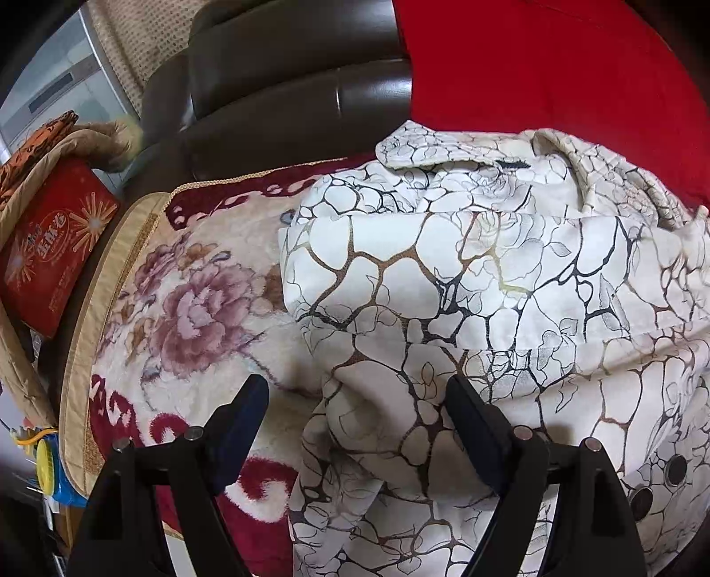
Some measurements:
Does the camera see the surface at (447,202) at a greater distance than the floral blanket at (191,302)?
No.
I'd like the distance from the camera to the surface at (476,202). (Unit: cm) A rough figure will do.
18 cm.
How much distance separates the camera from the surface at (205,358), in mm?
197 mm.
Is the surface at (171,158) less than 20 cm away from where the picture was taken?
No.
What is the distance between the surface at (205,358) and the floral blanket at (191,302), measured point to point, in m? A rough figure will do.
0.08 m.
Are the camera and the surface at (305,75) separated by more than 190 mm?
Yes.
